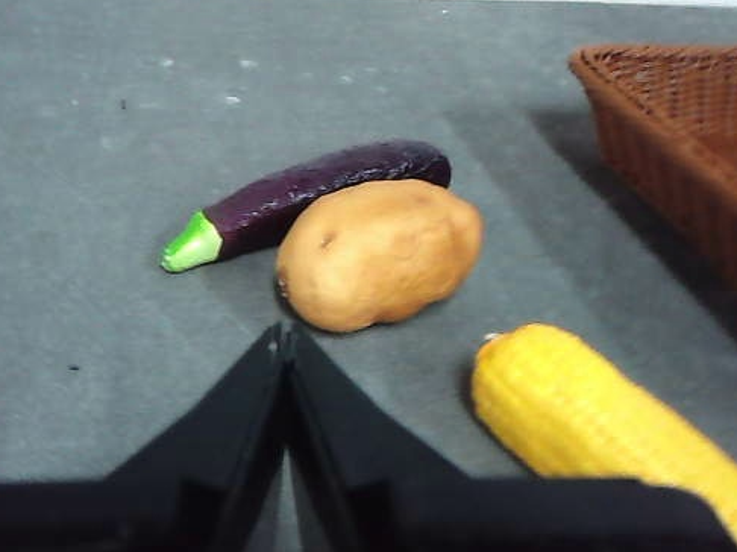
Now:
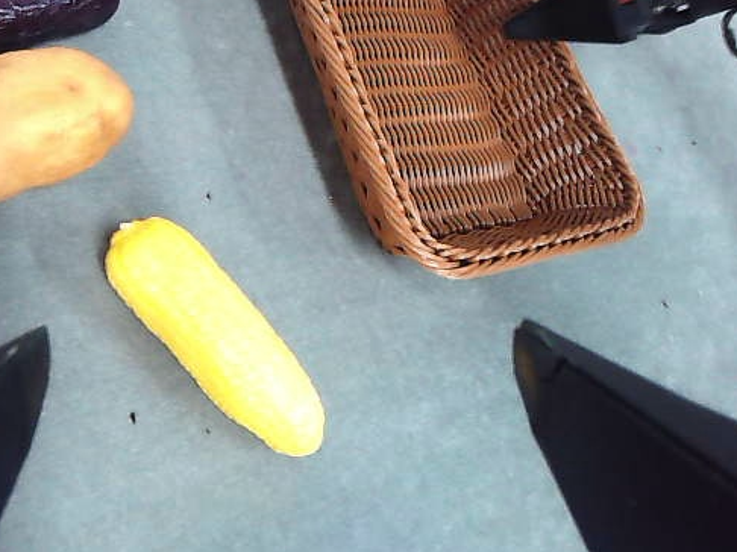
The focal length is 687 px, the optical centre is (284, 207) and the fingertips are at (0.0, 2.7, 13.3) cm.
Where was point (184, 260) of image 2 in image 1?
[577, 357]
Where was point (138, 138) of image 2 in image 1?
[486, 290]
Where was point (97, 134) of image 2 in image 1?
[448, 243]
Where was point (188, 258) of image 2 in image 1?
[582, 356]
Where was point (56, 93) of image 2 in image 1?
[406, 200]
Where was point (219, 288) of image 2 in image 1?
[630, 395]
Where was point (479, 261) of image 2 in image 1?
out of view
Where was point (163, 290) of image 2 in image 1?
[556, 393]
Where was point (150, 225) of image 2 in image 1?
[526, 328]
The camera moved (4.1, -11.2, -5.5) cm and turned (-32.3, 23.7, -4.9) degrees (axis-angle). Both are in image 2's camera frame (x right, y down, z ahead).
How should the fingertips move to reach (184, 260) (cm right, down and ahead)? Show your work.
In image 1: (577, 357)
Lens distortion: small
With the camera's turn undone = (577, 357) rotated by (32.3, -23.7, 4.9) degrees = (278, -33)
Parallax in y = -33 − 260 = -293 px
Pixels from centre = -33 − 207 = -240 px
Depth = (focal length × move down − pixels from centre × move ahead) / parallax = (687 × (-11.2) − (-240) × (-5.5)) / (-293) = (-7694.4 − 1320) / (-293) = -9014.4 / (-293) = 30.8 cm
Right of the camera = (x − centre x) × depth / focal length = (184 − 284) × 30.8 / 687 = -4.5 cm
Down from the camera = (y − centre y) × depth / focal length = (260 − 207) × 30.8 / 687 = 2.4 cm
From the fingertips = (right, down, depth) − fingertips = (-4.5, 2.4, 30.8) − (0.0, 2.7, 13.3) = (-4.5, -0.3, 17.5) cm
Would the fingertips close on that exact spot? no
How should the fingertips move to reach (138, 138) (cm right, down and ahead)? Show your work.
In image 1: (486, 290)
Lens distortion: small
With the camera's turn undone = (486, 290) rotated by (32.3, -23.7, 4.9) degrees = (203, -115)
Parallax in y = -115 − 138 = -253 px
Pixels from centre = -115 − 207 = -322 px
Depth = (focal length × move down − pixels from centre × move ahead) / parallax = (687 × (-11.2) − (-322) × (-5.5)) / (-253) = (-7694.4 − 1771) / (-253) = -9465.4 / (-253) = 37.4 cm
Right of the camera = (x − centre x) × depth / focal length = (138 − 284) × 37.4 / 687 = -7.9 cm
Down from the camera = (y − centre y) × depth / focal length = (138 − 207) × 37.4 / 687 = -3.8 cm
From the fingertips = (right, down, depth) − fingertips = (-7.9, -3.8, 37.4) − (0.0, 2.7, 13.3) = (-7.9, -6.5, 24.1) cm
Would the fingertips close on that exact spot? no
